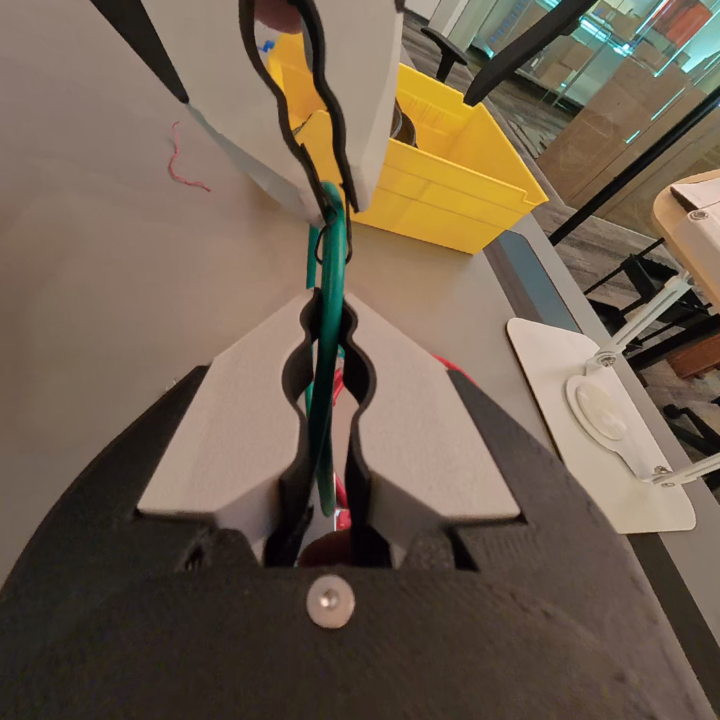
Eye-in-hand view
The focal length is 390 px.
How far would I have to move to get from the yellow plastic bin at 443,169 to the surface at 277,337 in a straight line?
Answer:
~0.336 metres
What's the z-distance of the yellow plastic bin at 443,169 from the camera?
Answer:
~0.371 metres
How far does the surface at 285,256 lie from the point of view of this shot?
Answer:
~0.344 metres
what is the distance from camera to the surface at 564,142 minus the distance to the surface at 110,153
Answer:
~2.822 metres
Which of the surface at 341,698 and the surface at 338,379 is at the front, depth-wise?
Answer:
The surface at 341,698
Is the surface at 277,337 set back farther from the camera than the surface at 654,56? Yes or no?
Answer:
No
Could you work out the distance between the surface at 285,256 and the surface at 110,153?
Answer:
~0.172 metres
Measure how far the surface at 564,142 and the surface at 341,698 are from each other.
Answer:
~3.902 metres
